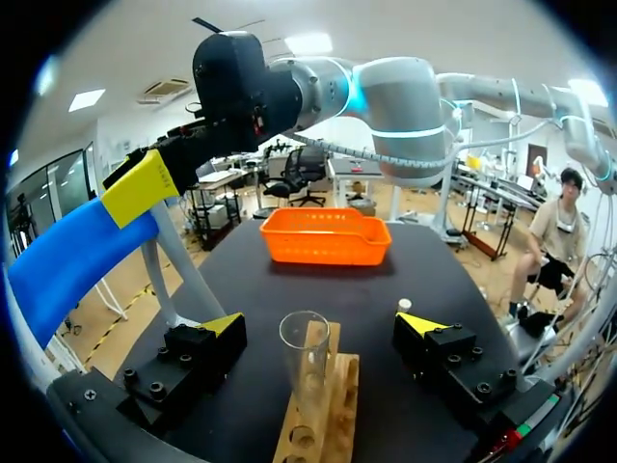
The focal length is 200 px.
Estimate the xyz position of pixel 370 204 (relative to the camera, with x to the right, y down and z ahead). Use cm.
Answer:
(59.0, -41.2, 224.4)

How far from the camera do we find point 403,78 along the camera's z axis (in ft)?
0.49

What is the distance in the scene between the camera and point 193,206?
5.996ft

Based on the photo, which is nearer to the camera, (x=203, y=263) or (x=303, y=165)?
(x=203, y=263)

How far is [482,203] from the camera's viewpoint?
3.10 m

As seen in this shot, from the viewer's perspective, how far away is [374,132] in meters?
0.23

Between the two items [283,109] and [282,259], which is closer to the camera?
[283,109]

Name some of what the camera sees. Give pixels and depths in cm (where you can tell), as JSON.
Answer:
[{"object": "wooden rack", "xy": [344, 406], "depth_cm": 18.0}, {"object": "test tube", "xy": [306, 356]}]

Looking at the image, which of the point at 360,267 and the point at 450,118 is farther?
the point at 360,267

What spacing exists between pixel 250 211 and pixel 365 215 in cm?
176.0

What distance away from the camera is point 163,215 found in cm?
18.0

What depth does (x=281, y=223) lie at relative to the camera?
0.56 meters

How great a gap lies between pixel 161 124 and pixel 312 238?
5.60 metres

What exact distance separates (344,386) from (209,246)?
7.509 feet

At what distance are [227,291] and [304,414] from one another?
1.057 ft

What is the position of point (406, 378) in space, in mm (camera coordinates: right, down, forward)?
(122, 191, 218)

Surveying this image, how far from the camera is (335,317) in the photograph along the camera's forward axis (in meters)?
0.33

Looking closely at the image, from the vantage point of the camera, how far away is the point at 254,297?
1.243 feet
